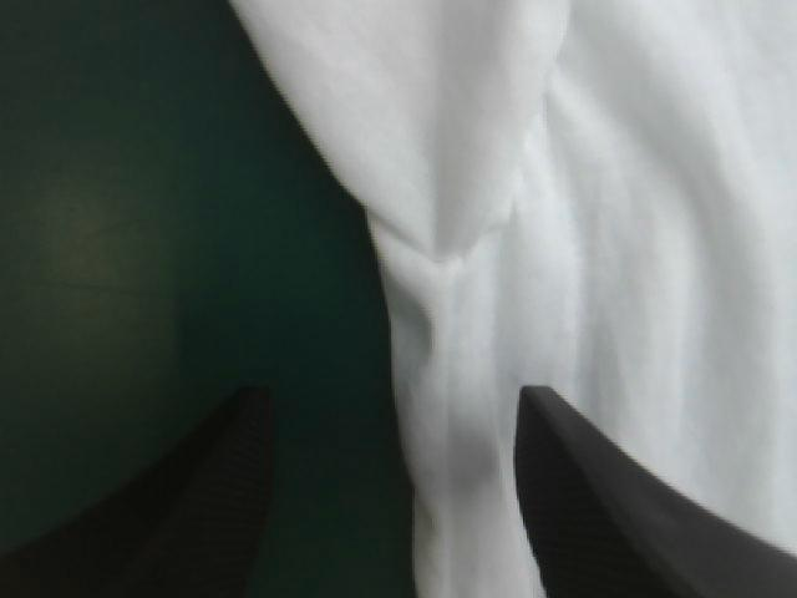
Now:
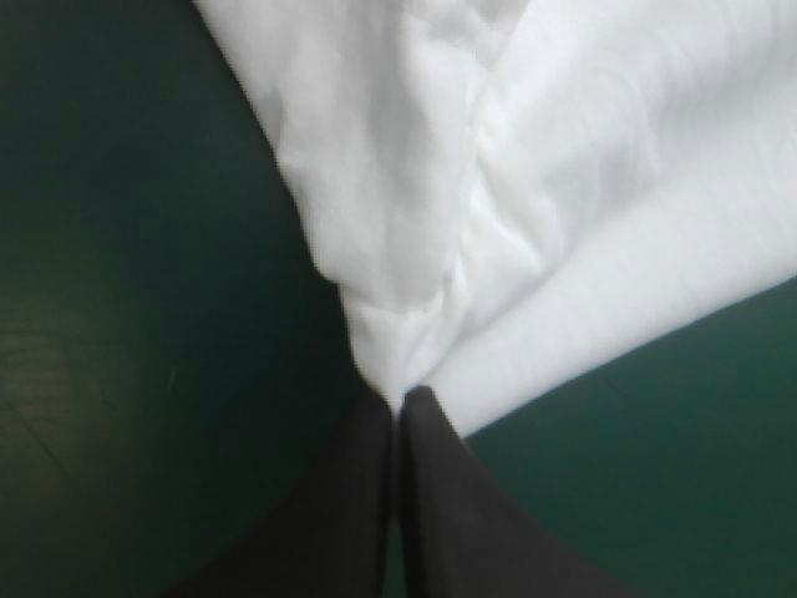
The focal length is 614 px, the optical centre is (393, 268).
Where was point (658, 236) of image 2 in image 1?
out of view
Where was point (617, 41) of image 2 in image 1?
out of view
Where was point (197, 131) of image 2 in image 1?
[377, 580]
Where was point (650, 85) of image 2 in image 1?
out of view
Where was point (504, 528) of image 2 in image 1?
on the gripper
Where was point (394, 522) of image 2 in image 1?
on the gripper
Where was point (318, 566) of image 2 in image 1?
on the gripper
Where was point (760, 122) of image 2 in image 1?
out of view
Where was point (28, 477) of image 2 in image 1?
out of view
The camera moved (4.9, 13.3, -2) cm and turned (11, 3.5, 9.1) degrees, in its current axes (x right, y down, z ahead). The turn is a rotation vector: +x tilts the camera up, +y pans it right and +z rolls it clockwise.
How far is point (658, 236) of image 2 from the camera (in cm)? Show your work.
In image 1: out of view, so can't triangulate
Estimated depth ≈ 15.6 cm
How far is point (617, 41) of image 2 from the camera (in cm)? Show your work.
In image 1: out of view, so can't triangulate
Estimated depth ≈ 14.3 cm
